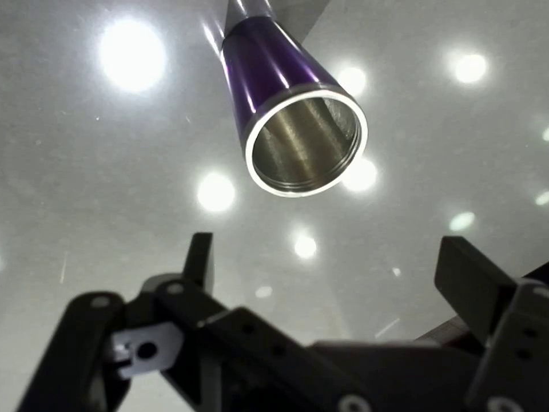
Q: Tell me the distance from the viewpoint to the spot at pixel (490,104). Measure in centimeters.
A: The spot at pixel (490,104) sits about 50.5 cm away.
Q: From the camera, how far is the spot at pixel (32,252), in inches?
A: Somewhere near 19.3 in.
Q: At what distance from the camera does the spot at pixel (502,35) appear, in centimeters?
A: Somewhere near 44.6 cm.
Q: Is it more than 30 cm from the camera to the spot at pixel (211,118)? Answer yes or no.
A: Yes.
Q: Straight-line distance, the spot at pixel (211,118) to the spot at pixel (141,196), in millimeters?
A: Approximately 127 mm.
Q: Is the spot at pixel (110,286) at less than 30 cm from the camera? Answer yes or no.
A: No.
